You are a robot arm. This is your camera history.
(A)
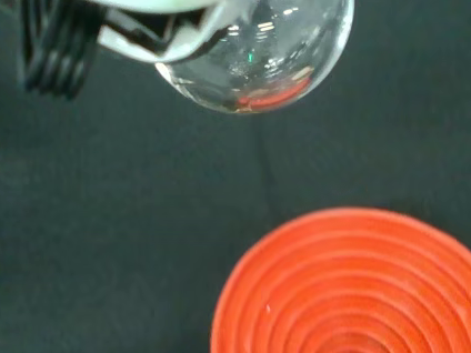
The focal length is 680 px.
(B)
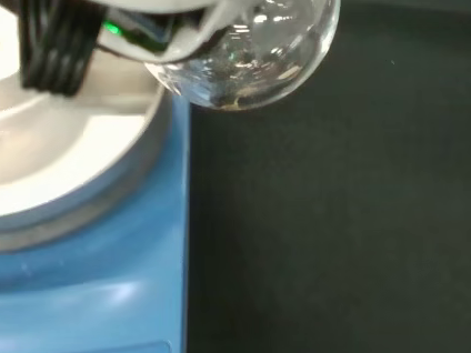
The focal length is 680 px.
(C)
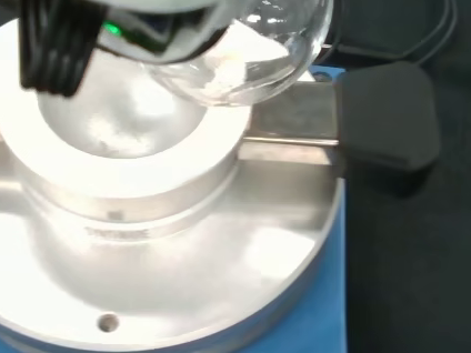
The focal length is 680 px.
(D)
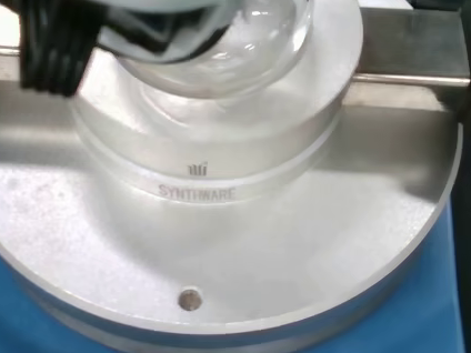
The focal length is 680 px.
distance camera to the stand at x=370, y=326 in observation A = 0.258 m
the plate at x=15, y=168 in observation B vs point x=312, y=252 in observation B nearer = the plate at x=15, y=168 in observation B
